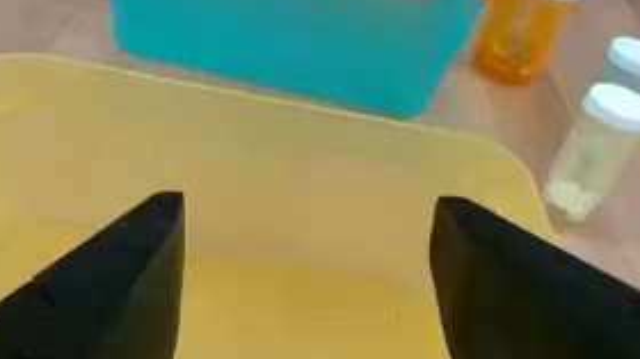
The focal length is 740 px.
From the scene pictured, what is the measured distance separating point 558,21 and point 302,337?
252 millimetres

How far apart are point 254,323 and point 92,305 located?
200 millimetres

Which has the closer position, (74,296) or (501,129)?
(74,296)

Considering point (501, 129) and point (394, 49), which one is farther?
point (501, 129)

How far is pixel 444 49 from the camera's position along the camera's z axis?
0.362 metres

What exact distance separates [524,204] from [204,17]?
0.606 feet

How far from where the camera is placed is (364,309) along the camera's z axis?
11.20 inches

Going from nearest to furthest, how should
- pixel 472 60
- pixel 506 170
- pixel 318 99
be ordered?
pixel 506 170, pixel 318 99, pixel 472 60

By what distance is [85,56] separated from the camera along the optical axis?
37.1 centimetres

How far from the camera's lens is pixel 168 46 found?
37.8 cm

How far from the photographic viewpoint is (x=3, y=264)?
0.846ft

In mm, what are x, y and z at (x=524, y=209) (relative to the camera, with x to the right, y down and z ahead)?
(67, 9, 257)

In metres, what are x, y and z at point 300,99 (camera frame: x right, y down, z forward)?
(-0.011, -0.042, 0.389)

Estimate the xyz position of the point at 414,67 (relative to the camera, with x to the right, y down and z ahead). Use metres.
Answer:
(0.046, -0.056, 0.371)

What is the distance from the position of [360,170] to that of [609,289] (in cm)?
19.0

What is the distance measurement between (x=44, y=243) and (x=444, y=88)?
0.810ft

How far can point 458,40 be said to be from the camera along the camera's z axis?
14.11 inches

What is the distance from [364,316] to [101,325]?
22.2cm

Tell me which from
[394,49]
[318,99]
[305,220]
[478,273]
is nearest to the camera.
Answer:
[478,273]

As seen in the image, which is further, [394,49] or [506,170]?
[394,49]

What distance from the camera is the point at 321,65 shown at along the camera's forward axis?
376mm

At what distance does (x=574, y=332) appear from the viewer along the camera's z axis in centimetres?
7.2

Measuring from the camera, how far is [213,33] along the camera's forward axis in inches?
14.49
